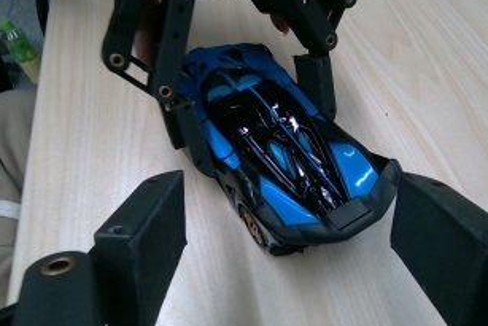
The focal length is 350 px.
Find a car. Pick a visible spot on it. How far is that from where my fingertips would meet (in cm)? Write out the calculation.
Where the fingertips would meet: pixel (282, 195), depth ≈ 11.2 cm
Car: pixel (309, 186), depth ≈ 14.9 cm
Forward = object depth - fingertip depth = 14.9 - 11.2 = 3.7 cm
Right of the fingertips ≈ 1.5 cm
Down from the fingertips ≈ -0.1 cm
Distance = √(forward² + right² + down²) = √(3.7² + 1.5² + (-0.1)²) = 4.0 cm
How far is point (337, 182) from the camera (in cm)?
15.0
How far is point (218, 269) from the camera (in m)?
0.16
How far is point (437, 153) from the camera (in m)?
0.20
